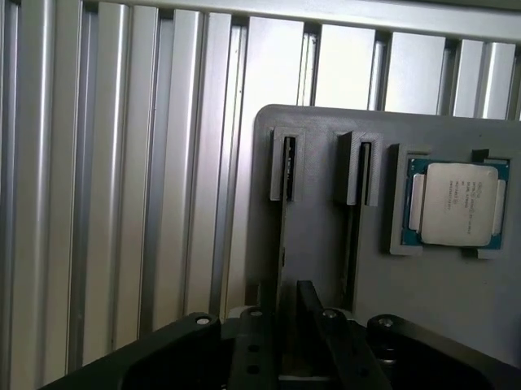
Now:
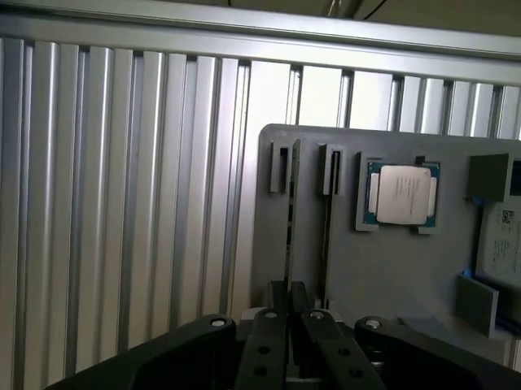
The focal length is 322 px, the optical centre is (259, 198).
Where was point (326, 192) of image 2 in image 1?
[350, 201]
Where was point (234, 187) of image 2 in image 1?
[227, 187]
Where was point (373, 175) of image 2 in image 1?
[416, 176]
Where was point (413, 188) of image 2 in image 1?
[472, 196]
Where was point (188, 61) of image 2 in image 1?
[162, 18]
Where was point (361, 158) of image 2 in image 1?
[399, 152]
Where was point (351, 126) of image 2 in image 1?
[385, 108]
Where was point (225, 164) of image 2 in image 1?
[213, 158]
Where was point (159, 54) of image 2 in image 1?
[121, 6]
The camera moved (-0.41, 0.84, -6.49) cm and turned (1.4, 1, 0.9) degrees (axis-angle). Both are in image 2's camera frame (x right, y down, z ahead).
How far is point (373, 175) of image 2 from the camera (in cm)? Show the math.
Same point in image 1: (416, 176)
Lens distortion: small
Without the rotation = (416, 176) rotated by (-1.4, -1, -0.9) degrees = (409, 182)
Parallax in x = 409 - 373 = 36 px
Pixels from centre = 409 - 259 = 150 px
Depth = (focal length * move right - pixels from centre * move ahead) / parallax = (322 * (-0.41) - 150 * (-6.49)) / 36 = (-132.02 - (-973.5)) / 36 = 841.48 / 36 = 23.4 cm
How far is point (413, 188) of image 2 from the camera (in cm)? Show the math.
Same point in image 1: (472, 196)
Lens distortion: small
Without the rotation = (472, 196) rotated by (-1.4, -1, -0.9) degrees = (464, 201)
Parallax in x = 464 - 413 = 51 px
Pixels from centre = 464 - 259 = 205 px
Depth = (focal length * move right - pixels from centre * move ahead) / parallax = (322 * (-0.41) - 205 * (-6.49)) / 51 = (-132.02 - (-1330.45)) / 51 = 1198.43 / 51 = 23.5 cm
